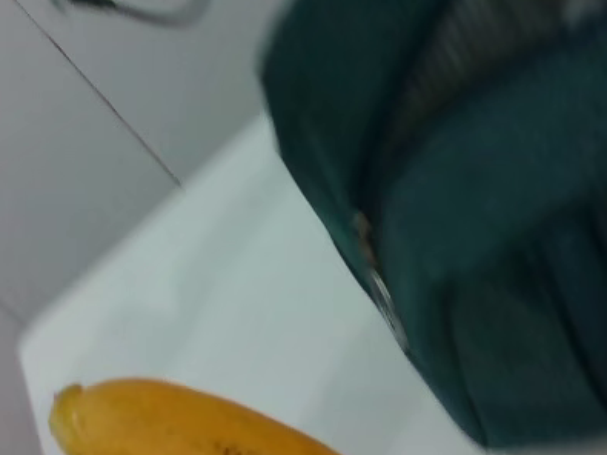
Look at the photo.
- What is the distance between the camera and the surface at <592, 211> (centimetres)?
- approximately 25.1 cm
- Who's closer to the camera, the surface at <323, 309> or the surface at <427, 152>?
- the surface at <427, 152>
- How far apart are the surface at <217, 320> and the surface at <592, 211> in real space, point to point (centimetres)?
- approximately 38.8 cm
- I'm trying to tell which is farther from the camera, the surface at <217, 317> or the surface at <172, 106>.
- the surface at <172, 106>
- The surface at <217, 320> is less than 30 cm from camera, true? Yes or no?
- no
